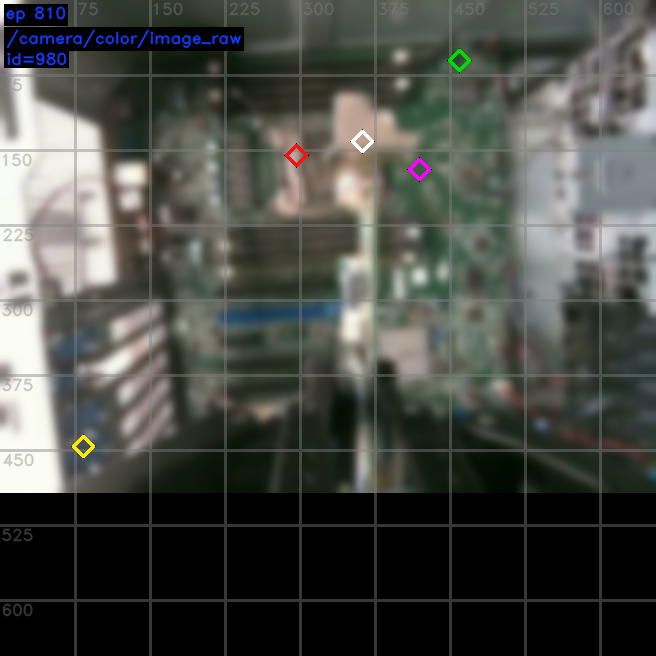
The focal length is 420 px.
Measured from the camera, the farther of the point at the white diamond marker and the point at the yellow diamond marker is the point at the yellow diamond marker.
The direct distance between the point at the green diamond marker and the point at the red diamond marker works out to 154 mm.
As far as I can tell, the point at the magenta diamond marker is 347 mm from the camera.
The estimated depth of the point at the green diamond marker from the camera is 344 mm.
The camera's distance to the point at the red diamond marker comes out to 338 mm.
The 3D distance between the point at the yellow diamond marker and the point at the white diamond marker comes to 233 mm.
